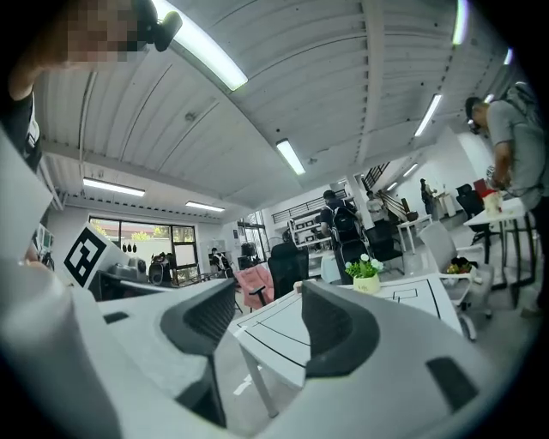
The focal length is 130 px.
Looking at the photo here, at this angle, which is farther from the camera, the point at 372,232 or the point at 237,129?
the point at 372,232

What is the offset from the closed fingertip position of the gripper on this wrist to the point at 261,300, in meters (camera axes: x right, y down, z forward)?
(-0.075, 0.797, 1.123)

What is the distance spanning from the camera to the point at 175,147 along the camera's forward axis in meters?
1.595

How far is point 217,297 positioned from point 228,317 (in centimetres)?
2.8

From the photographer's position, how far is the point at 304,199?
4264 millimetres

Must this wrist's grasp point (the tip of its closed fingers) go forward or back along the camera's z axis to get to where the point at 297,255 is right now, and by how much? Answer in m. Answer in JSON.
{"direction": "forward", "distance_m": 1.335}

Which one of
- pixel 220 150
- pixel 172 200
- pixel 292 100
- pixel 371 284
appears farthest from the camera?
pixel 172 200

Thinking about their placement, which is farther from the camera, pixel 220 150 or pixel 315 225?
pixel 315 225

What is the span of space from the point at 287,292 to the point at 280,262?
14.08 inches

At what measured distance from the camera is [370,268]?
17.53 inches

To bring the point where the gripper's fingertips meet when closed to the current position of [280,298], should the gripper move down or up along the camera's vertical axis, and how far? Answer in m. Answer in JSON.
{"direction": "down", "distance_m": 0.428}

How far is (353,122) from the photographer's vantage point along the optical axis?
1821mm

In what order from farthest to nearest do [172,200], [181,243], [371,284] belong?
1. [181,243]
2. [172,200]
3. [371,284]

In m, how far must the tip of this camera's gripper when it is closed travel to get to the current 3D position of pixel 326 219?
1.686

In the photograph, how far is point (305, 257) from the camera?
55.11 inches

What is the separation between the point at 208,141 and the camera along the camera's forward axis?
1728 millimetres

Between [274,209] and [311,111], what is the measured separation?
10.973 ft

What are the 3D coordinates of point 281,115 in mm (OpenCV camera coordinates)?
(188, -1538, 1604)

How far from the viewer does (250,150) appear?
2156 millimetres

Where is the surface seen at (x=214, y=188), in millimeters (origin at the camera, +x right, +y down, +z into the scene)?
(-1386, -792, 3081)

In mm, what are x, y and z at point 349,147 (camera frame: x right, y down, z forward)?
(1899, -1714, 2540)

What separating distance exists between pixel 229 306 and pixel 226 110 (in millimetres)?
1979

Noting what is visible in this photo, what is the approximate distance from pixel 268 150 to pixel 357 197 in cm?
272.1

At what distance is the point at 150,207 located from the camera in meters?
3.010

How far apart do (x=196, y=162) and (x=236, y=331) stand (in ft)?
8.316

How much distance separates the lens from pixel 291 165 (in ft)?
7.495

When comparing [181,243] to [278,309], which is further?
[181,243]
